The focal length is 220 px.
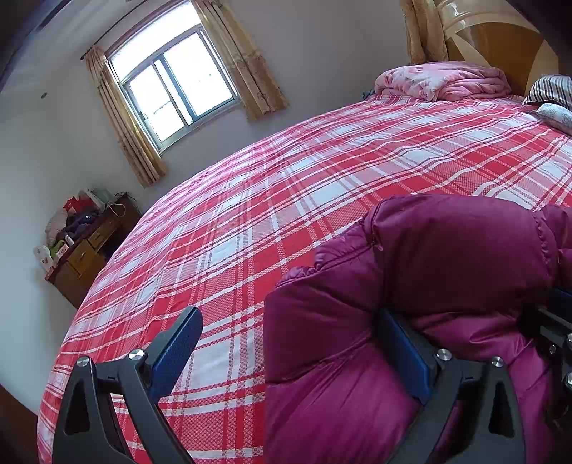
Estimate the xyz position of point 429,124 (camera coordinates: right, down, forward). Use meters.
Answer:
(0.309, -0.268, 0.352)

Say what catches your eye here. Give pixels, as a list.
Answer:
- curtained window (175, 86)
- cluttered wooden cabinet (90, 250)

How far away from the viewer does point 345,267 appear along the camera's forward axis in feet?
0.282

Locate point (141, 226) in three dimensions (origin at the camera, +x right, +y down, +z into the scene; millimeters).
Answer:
(-616, -82, 775)

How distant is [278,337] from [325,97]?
197.5cm

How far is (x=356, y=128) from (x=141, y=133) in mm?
2018

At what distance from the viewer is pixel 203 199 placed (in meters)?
0.555

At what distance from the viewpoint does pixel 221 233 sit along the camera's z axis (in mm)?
333

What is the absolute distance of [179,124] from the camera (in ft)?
5.470

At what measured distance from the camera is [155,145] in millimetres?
1707

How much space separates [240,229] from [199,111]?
1.944 m

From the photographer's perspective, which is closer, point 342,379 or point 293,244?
point 342,379

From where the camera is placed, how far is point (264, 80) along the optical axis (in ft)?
4.555

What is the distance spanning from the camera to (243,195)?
0.426 metres

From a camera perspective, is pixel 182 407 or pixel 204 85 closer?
pixel 182 407

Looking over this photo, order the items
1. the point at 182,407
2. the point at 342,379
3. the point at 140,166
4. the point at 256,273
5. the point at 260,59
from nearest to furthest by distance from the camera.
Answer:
the point at 342,379 < the point at 182,407 < the point at 256,273 < the point at 260,59 < the point at 140,166

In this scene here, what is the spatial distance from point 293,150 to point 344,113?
0.441 m

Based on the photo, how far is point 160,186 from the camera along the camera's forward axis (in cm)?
188.4
